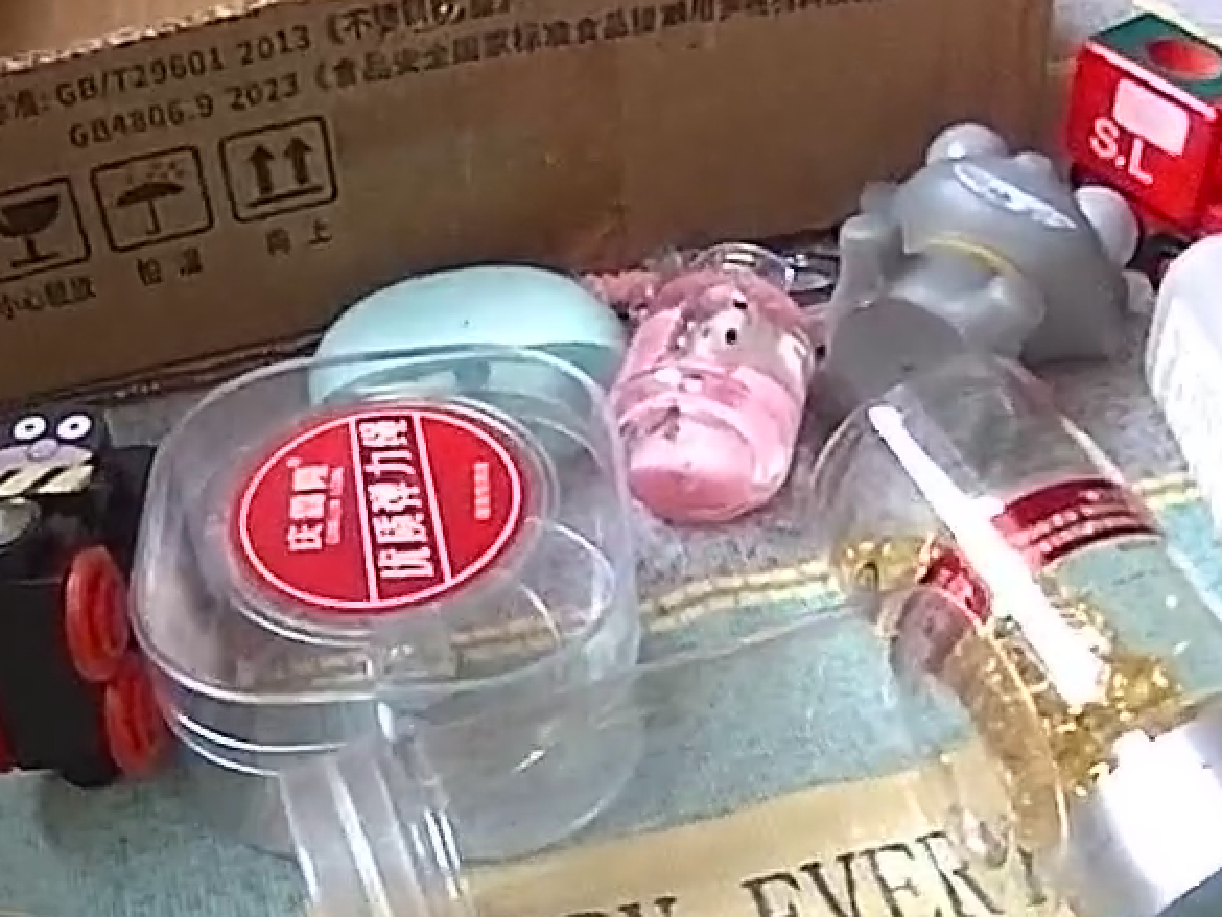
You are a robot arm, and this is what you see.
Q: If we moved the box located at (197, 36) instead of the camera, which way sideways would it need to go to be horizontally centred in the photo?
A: right
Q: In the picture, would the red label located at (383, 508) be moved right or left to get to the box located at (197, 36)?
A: left
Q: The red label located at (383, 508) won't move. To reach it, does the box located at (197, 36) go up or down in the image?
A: down
